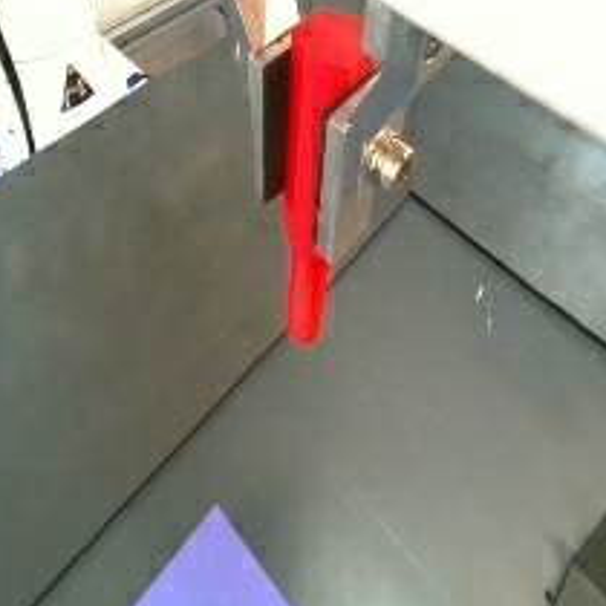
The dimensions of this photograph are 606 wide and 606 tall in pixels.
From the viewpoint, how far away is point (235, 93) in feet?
1.339

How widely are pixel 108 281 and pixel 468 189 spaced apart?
389 millimetres

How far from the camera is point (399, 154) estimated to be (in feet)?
0.362

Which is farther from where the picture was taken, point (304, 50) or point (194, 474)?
point (194, 474)

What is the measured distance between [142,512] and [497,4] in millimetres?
373

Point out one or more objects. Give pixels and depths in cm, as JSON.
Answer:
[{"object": "bright red slim cylindrical peg", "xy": [304, 165], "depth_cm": 13.4}]

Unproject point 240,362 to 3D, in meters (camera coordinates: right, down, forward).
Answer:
(-0.058, 0.041, 0.418)

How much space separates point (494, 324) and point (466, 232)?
0.093 metres

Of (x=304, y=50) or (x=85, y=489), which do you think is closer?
(x=304, y=50)

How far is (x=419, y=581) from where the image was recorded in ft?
1.156

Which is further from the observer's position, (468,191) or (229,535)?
(468,191)

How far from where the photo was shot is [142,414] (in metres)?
0.366

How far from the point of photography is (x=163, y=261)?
0.373m

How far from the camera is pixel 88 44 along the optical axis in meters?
0.433

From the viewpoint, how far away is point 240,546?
304mm

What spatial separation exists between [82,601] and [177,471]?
9.8 cm

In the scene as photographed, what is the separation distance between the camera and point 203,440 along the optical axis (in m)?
0.396

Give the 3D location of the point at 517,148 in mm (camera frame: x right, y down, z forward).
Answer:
(225, -122, 481)
